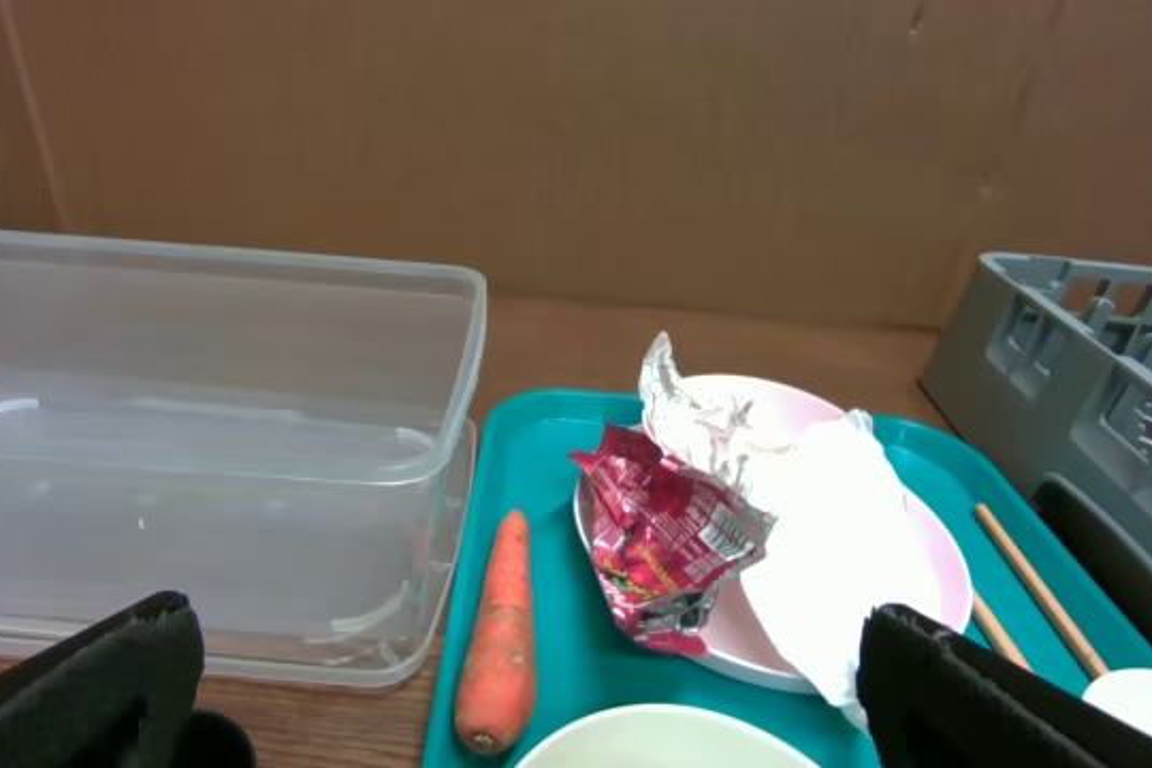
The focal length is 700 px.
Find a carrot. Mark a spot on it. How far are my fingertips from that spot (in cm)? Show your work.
Where the fingertips would meet: at (525, 631), depth: about 9.5 cm
Carrot: at (496, 696), depth: about 24.0 cm
Forward = object depth - fingertip depth = 24.0 - 9.5 = 14.5 cm
Right of the fingertips: about -1.2 cm
Down from the fingertips: about 7.4 cm
Straight-line distance = sqrt(forward^2 + right^2 + down^2) = sqrt(14.5^2 + (-1.2)^2 + 7.4^2) = 16.3 cm
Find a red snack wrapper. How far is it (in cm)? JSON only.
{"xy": [681, 532], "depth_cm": 29.8}
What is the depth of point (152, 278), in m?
0.38
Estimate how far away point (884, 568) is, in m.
0.29
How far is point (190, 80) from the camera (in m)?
0.54
